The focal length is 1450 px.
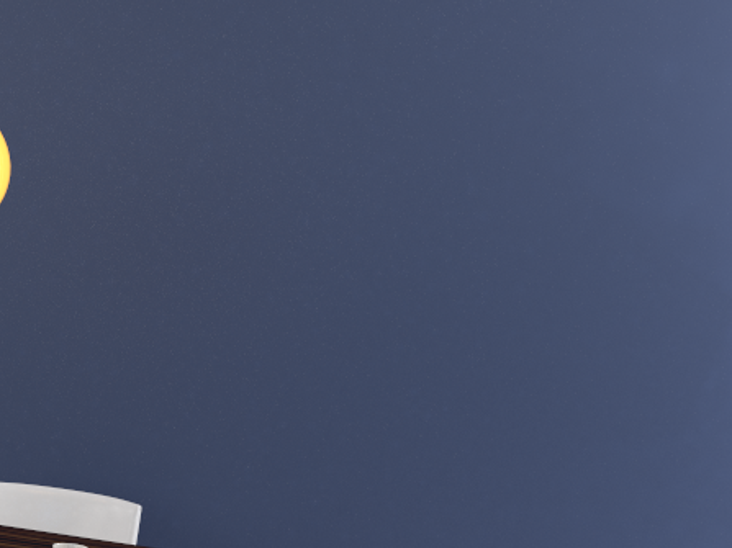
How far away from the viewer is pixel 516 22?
15.3 feet

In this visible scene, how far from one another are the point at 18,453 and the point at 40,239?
2.34 ft

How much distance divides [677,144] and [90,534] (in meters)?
2.16

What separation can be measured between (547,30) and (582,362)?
1037 millimetres

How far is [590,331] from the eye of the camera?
464cm

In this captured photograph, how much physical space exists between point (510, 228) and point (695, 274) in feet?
1.90

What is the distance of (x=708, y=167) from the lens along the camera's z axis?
4644 mm

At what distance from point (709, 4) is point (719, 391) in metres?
1.19

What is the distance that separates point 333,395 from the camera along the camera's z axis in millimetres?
4667

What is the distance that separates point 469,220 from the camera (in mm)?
4662

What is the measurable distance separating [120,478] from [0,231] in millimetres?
905

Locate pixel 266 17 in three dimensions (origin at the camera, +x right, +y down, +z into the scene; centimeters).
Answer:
(-32, -82, 470)

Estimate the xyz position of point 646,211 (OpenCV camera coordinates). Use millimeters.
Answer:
(858, -186, 4645)

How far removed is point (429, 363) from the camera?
4.65 metres

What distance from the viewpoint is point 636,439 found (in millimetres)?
4630

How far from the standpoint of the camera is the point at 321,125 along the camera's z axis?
15.4 feet

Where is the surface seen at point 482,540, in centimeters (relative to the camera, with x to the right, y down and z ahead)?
(37, 85, 464)

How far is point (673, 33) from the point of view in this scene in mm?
4653
